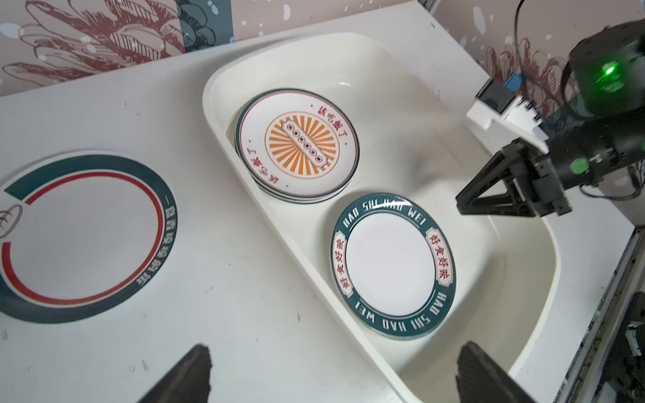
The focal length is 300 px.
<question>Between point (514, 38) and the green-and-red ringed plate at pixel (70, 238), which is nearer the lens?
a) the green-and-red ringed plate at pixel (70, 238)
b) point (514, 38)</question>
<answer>a</answer>
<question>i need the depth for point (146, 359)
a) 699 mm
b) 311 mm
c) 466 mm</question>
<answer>b</answer>
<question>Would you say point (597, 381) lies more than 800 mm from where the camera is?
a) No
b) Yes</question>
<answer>a</answer>
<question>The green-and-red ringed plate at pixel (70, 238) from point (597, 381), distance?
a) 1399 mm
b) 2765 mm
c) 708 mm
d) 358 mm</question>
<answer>c</answer>
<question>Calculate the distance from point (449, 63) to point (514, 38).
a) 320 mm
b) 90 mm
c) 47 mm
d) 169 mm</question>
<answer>d</answer>
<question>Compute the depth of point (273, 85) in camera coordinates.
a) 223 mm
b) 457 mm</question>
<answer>b</answer>
